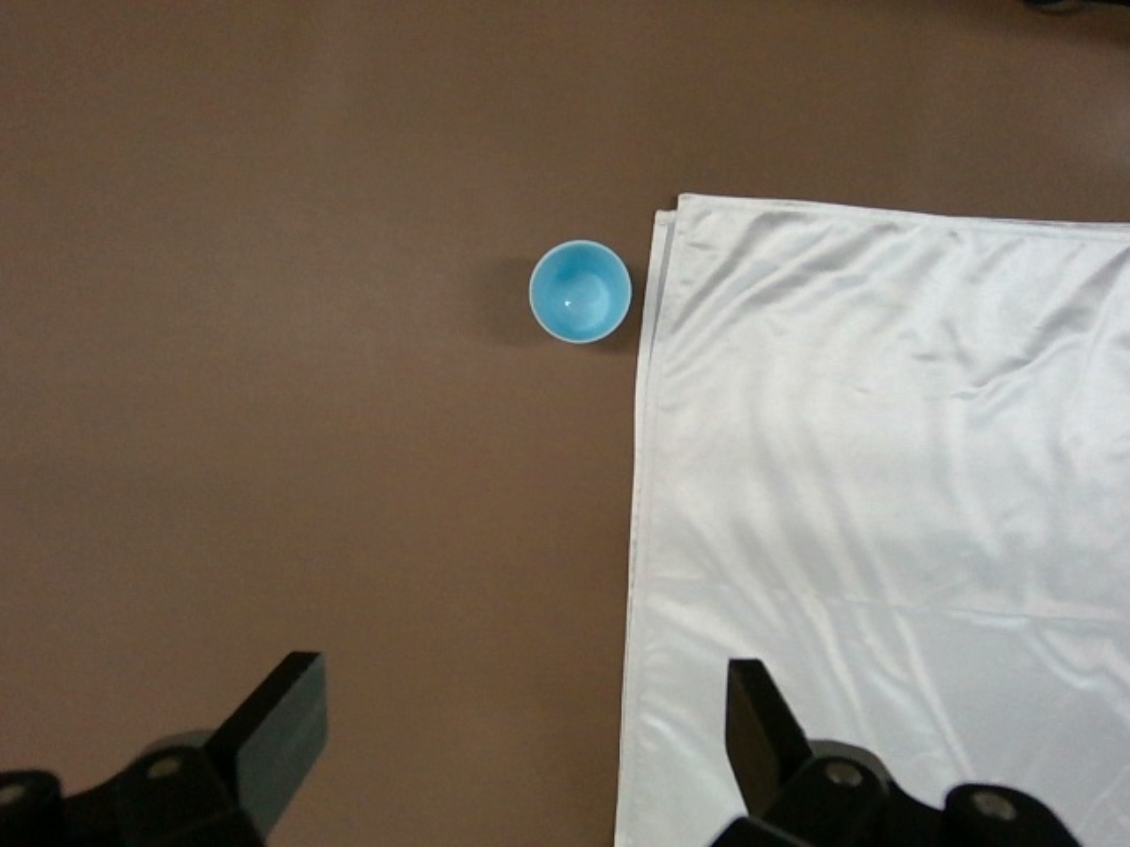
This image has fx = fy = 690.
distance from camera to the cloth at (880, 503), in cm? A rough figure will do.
Roughly 61 cm from the viewpoint.
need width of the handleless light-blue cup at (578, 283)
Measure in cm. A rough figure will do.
8 cm
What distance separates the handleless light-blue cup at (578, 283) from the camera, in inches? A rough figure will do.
I'd estimate 23 in.
